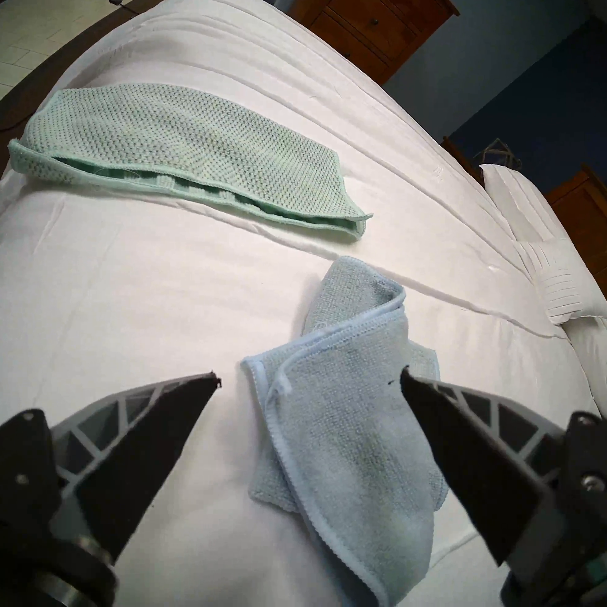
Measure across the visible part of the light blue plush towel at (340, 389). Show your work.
Physical span ~ 16.5 cm
Opposite edges: (331, 266), (355, 575)
Span in pixels = sqrt((355 - 331)**2 + (575 - 266)**2) = 310 px
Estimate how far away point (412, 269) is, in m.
0.31
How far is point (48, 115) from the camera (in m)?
0.18
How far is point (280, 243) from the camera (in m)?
0.21
